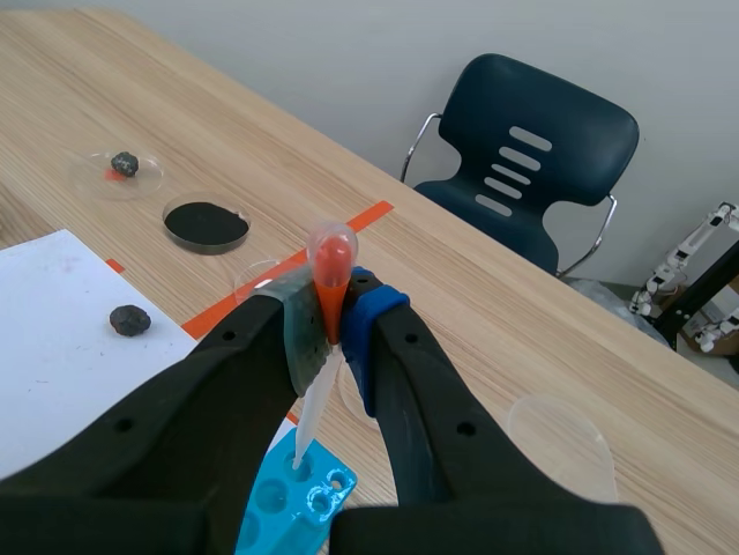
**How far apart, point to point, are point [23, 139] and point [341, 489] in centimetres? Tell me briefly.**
approx 52.1 centimetres

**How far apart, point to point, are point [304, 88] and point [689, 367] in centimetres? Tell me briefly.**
approx 99.5 centimetres

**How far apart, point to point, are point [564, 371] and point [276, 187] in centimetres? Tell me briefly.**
approx 39.4 centimetres

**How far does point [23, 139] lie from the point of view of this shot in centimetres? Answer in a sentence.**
It's roughly 49.6 centimetres from the lens.

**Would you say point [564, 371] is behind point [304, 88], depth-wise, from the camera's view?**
Nope

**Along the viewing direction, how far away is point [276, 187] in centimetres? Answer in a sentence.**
Its depth is about 56.1 centimetres.

